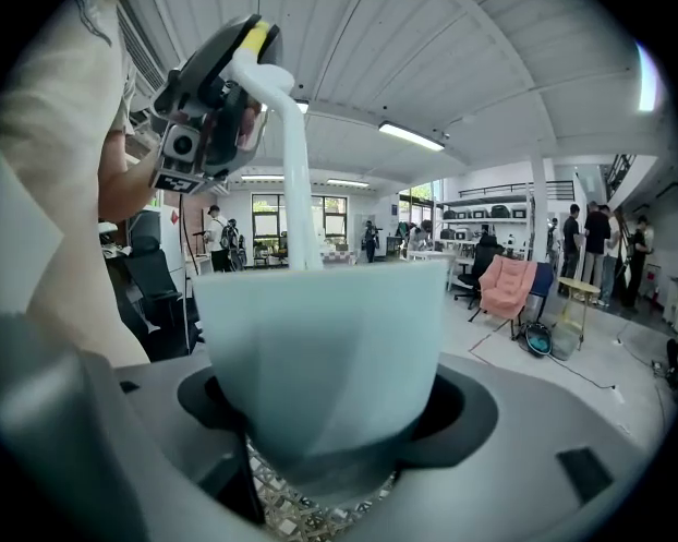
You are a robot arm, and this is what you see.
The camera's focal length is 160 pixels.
Operator: Depth estimate for the point at (344, 153), please.
Robot: 3.04 m
Operator: Depth estimate for the point at (427, 164), please.
Robot: 3.10 m
Operator: Depth estimate for the point at (255, 160), please.
Robot: 3.01 m
Operator: Depth estimate for the point at (257, 169), please.
Robot: 3.60 m
